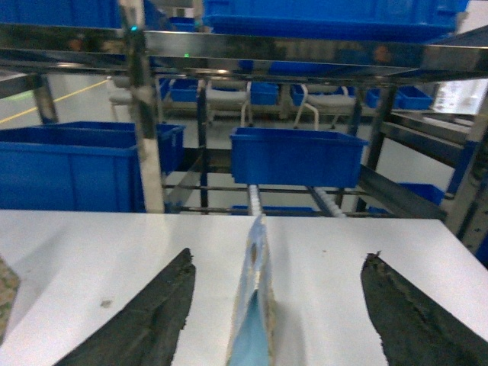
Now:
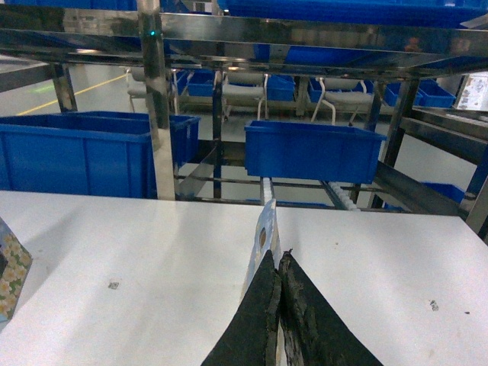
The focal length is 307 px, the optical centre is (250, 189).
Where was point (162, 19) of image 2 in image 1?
[146, 37]
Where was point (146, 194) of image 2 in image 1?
[134, 206]
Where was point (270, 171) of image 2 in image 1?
[256, 178]
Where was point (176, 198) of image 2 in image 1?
[165, 210]
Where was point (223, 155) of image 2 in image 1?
[209, 162]
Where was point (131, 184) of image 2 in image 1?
[118, 197]
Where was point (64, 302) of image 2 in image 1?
[55, 324]
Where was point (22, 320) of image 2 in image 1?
[12, 346]
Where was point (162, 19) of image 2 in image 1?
[147, 37]
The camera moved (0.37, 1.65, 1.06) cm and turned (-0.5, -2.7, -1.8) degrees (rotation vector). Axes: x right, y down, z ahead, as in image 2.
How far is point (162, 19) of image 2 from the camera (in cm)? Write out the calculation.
In image 1: (146, 37)
Lens distortion: small
With the camera's turn undone = (146, 37) rotated by (0.5, 2.7, 1.8) degrees = (166, 33)
Parallax in y = 33 - 19 = 14 px
Pixels from centre = 33 - 189 = -156 px
Depth = (focal length × move down - pixels from centre × move ahead) / parallax = (307 × 1.65 - (-156) × 1.06) / 14 = (506.55 - (-165.36)) / 14 = 671.91 / 14 = 48.0 cm
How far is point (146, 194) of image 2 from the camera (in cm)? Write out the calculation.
In image 1: (134, 206)
Lens distortion: small
With the camera's turn undone = (134, 206) rotated by (0.5, 2.7, 1.8) degrees = (150, 200)
Parallax in y = 200 - 194 = 6 px, too small to triangulate
Depth ≈ 73.2 cm
